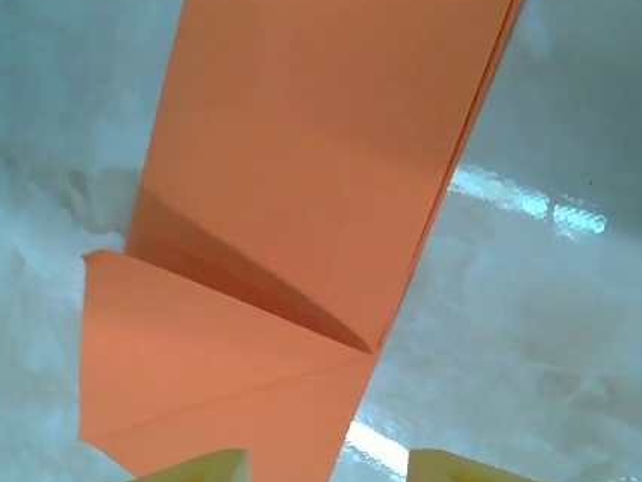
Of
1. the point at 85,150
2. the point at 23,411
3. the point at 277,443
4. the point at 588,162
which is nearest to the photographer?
the point at 588,162

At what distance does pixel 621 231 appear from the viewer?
13.6 centimetres

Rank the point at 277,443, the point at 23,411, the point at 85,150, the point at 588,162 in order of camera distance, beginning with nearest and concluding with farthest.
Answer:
the point at 588,162 < the point at 277,443 < the point at 85,150 < the point at 23,411

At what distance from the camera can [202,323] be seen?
0.193m

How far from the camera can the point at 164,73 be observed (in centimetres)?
19.0

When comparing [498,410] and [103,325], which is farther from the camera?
[103,325]

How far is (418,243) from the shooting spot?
158 mm

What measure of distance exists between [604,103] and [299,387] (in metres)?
0.113

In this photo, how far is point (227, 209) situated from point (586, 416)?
11.5 cm

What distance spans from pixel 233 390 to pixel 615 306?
115 mm

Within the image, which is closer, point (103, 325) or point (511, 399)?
point (511, 399)

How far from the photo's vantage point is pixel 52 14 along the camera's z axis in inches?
8.28

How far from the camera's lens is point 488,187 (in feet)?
0.488

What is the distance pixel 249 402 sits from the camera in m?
0.188

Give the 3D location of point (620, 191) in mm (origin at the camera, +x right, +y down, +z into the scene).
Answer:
(68, -11, 135)

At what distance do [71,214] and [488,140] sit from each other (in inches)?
5.86

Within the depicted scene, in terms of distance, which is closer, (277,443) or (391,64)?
(391,64)

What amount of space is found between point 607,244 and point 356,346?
7.1 centimetres

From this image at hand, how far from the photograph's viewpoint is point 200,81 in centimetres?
18.4

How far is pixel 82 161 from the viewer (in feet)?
0.690

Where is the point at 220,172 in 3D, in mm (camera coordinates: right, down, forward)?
(-31, -21, 184)

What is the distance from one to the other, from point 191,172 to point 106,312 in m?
0.063

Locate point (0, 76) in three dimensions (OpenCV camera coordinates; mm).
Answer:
(-121, -62, 225)
